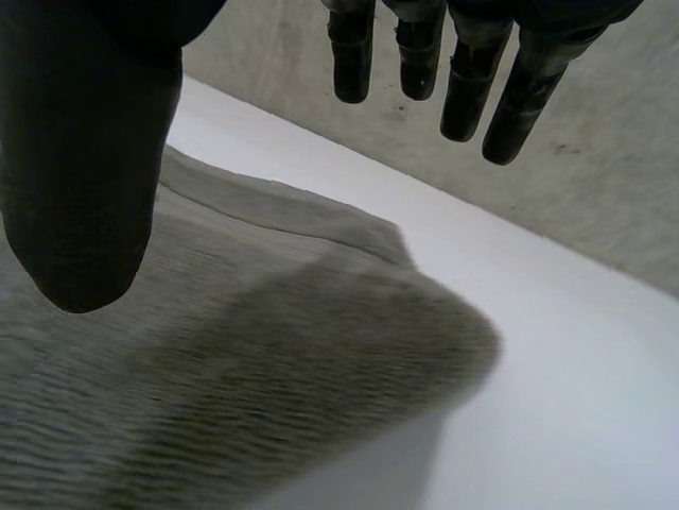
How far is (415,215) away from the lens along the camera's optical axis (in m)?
0.462

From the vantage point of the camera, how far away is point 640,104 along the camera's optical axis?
45.6 centimetres

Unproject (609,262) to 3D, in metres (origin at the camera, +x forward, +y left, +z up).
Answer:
(0.521, -0.344, -0.014)

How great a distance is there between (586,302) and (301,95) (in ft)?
1.456

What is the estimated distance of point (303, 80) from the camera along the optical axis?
588 mm

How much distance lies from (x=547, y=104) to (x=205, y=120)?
400 mm

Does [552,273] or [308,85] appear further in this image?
[308,85]

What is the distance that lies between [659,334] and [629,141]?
8.62 inches

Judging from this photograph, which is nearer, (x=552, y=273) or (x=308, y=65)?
(x=552, y=273)

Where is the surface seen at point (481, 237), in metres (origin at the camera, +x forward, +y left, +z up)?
(0.468, -0.163, 0.016)

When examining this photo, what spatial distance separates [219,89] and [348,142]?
223 mm

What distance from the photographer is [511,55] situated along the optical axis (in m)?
0.482

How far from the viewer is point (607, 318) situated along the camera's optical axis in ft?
1.270

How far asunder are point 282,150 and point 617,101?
380 mm

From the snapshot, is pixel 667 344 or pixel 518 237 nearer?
pixel 667 344

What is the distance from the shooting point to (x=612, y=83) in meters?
0.458

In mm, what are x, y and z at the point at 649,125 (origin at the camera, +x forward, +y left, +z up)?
(459, -349, 139)

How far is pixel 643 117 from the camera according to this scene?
1.505 feet

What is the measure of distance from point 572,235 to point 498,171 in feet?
0.404

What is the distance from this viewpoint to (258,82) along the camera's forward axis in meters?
0.614

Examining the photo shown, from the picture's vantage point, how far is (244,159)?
0.416m
